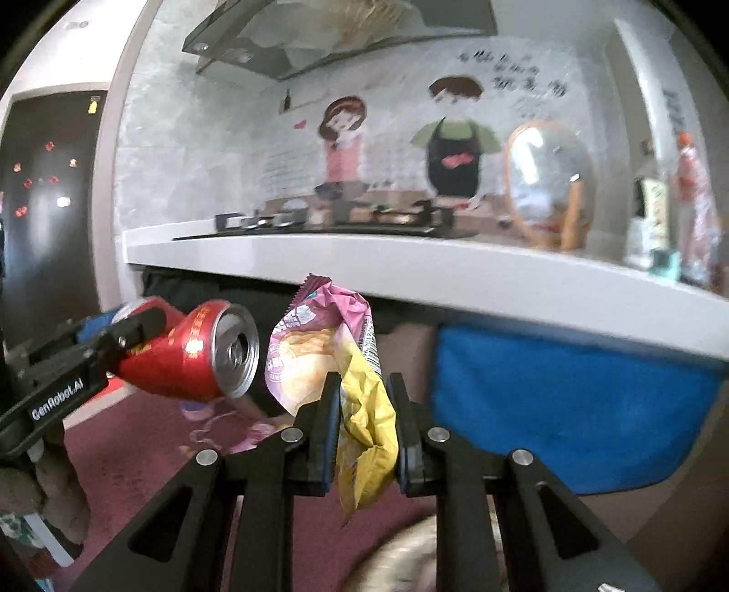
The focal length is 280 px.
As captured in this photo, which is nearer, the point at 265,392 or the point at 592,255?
the point at 265,392

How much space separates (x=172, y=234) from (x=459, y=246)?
38.48 inches

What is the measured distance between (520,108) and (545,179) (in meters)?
0.230

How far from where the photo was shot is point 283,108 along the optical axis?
2.991ft

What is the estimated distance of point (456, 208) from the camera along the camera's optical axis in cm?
73.5

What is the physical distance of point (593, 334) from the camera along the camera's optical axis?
0.615 ft

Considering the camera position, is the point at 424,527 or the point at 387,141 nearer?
the point at 424,527

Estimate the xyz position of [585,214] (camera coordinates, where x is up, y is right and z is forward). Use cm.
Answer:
(25.0, 59.1, 53.7)

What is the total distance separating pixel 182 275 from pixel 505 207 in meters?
0.805

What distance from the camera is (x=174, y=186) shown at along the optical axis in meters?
0.760

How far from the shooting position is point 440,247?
0.707 feet

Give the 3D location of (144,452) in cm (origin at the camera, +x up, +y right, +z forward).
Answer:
(-25.5, -38.8, 33.5)

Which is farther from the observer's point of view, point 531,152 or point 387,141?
point 387,141

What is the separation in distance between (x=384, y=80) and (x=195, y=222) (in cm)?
84.1

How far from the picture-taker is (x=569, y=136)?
45.9cm

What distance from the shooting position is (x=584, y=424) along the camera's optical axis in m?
0.188

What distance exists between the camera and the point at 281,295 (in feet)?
1.091
